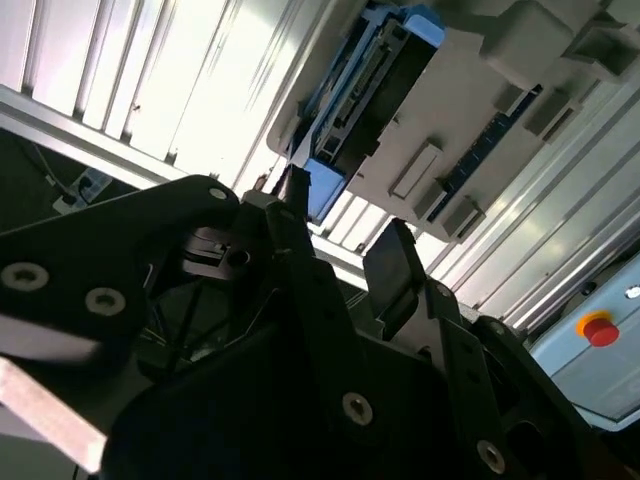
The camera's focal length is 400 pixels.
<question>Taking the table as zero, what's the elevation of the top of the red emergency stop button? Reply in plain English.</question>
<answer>It reaches 6.1 cm.</answer>
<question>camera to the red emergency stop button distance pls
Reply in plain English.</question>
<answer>Looks like 39.5 cm.</answer>
